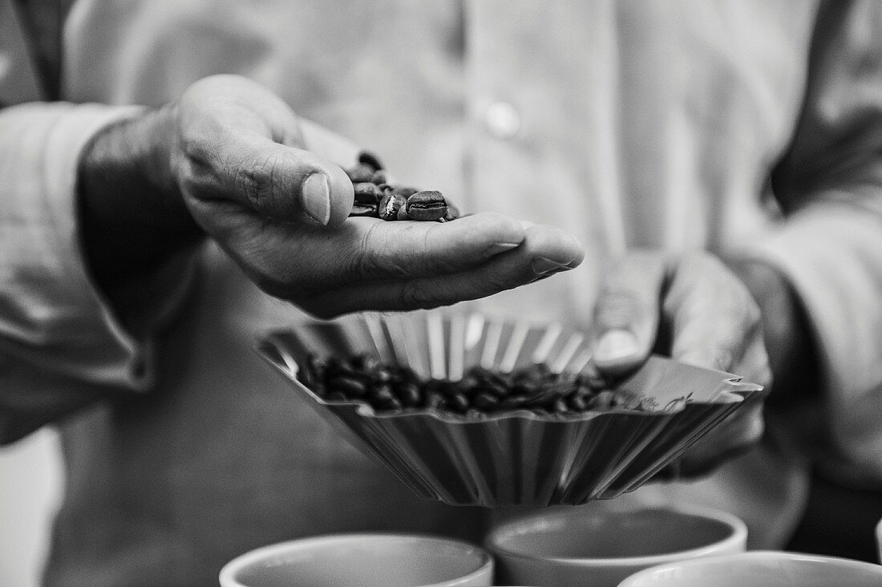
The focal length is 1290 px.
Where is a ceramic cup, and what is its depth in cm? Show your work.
Position in the image: (362, 562)
Edge pixels: (225, 565), (492, 560)
Size in pixels = √((492 − 225)² + (565 − 560)²) = 267 px
True size ≈ 9.3 cm
Distance from the camera = focal length × true size ÷ size in pixels = 1290 × 9.3 ÷ 267 = 44.9 cm
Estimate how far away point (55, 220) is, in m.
0.581
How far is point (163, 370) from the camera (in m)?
0.674
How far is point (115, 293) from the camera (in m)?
0.636
